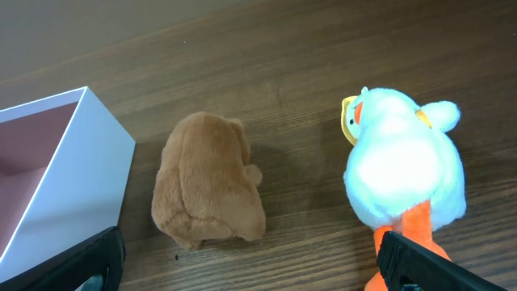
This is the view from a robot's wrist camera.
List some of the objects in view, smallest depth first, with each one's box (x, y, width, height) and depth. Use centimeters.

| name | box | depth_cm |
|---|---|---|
| brown plush toy | [152, 112, 114, 137] | 17.9 |
| white box | [0, 87, 135, 195] | 20.5 |

